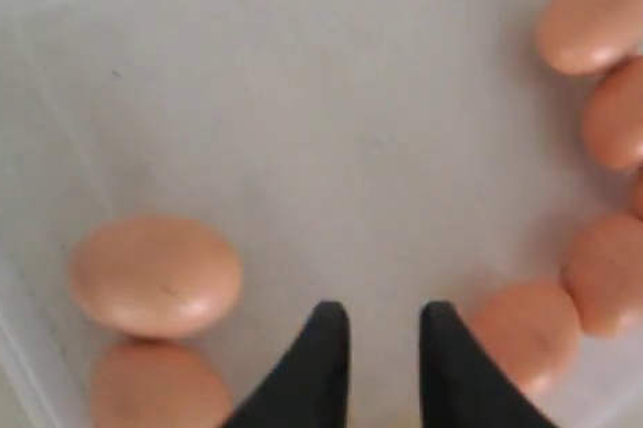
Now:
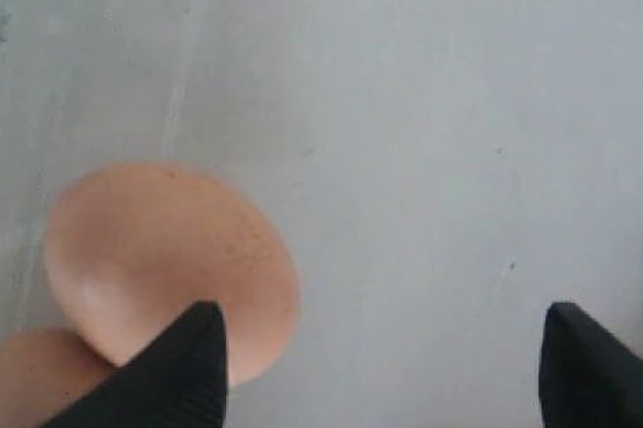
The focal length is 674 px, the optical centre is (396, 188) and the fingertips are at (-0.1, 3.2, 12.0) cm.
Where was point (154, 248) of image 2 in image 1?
[125, 265]
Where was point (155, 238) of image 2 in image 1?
[123, 259]
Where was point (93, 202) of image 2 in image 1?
[80, 260]
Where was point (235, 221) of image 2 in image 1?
[164, 227]
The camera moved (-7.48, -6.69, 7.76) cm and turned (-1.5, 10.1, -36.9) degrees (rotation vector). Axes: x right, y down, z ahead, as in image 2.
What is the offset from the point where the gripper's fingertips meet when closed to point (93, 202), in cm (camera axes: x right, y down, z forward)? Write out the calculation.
Same point in image 1: (80, 260)
Lens distortion: small
Corrected for the turn = (80, 260) rotated by (1.5, -10.1, 36.9) degrees = (-43, -16)
Shift in y = -16 - 202 = -218 px
Pixels from centre = -16 - 188 = -204 px
Depth = (focal length × move down - pixels from centre × move ahead) / shift = (674 × (-6.69) - (-204) × 7.76) / (-218) = (-4509.06 - (-1583.04)) / (-218) = -2926.02 / (-218) = 13.4 cm
Right of the camera = (x - centre x) × depth / focal length = (93 - 396) × 13.4 / 674 = -6.0 cm
Down from the camera = (y - centre y) × depth / focal length = (202 - 188) × 13.4 / 674 = 0.3 cm
From the fingertips = (right, down, depth) - fingertips = (-6.0, 0.3, 13.4) - (-0.1, 3.2, 12.0) = (-5.9, -2.9, 1.4) cm
Between the fingers? no
